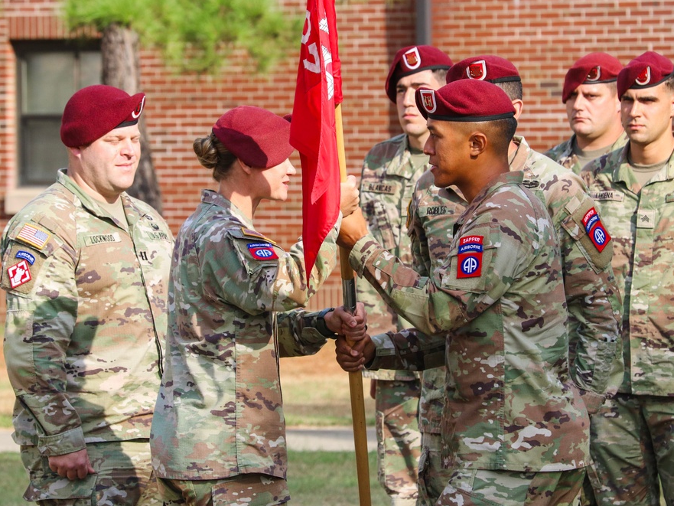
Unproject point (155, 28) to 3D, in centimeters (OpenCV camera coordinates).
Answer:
(-180, -223, 2112)

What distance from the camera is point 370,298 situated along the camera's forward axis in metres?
12.7

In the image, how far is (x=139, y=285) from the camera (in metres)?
9.37

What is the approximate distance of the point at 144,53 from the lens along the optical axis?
2696 centimetres

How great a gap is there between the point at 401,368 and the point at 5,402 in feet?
41.6

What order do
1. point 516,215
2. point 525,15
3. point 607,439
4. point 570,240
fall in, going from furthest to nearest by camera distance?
point 525,15, point 607,439, point 570,240, point 516,215

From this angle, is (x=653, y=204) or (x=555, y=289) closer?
(x=555, y=289)

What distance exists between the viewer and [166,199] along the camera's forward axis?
89.3 feet

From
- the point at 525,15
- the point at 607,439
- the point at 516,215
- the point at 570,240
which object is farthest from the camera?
the point at 525,15

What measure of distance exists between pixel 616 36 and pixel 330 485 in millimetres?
11816

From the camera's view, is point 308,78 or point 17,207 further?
point 17,207

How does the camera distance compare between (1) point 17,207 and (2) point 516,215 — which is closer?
(2) point 516,215

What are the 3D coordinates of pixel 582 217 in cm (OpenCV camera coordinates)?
(103, -15, 890)

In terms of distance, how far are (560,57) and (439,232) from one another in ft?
52.2

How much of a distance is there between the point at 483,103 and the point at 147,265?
2.45 m

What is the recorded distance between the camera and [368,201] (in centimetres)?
1266

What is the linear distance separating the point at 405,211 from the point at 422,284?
5.06 meters

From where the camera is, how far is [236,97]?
26870mm

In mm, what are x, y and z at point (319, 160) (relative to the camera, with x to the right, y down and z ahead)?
(-64, -339, 7778)

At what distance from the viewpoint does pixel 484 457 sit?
7258mm

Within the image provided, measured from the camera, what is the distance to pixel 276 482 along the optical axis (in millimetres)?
7803

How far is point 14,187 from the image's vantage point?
27.6 metres

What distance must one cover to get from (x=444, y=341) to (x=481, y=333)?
127 cm
